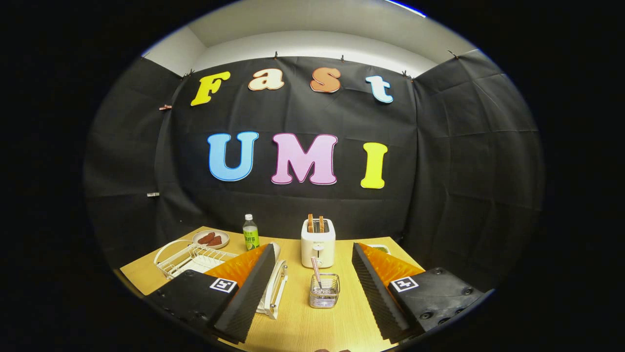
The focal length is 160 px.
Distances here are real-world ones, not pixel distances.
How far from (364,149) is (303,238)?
2.075ft

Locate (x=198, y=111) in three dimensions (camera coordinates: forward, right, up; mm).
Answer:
(713, -759, 523)

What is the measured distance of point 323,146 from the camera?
2.690ft

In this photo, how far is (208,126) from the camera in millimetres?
737

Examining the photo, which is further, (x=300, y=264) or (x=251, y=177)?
(x=251, y=177)

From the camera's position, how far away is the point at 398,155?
885 millimetres

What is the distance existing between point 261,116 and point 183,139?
0.559m

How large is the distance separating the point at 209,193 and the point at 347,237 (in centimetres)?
86.9

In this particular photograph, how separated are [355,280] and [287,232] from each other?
19.64 inches

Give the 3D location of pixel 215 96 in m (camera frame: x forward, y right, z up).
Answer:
(0.719, -0.645, 0.631)

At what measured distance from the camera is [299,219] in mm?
837

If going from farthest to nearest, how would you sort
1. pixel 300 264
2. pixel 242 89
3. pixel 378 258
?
pixel 242 89
pixel 300 264
pixel 378 258

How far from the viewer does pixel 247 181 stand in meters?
0.794

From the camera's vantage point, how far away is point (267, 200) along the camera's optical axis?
2.662ft

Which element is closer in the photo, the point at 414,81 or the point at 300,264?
the point at 300,264

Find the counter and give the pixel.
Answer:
[302, 327]

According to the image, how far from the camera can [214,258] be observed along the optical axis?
47.8 centimetres

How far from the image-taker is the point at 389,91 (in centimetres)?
84.2
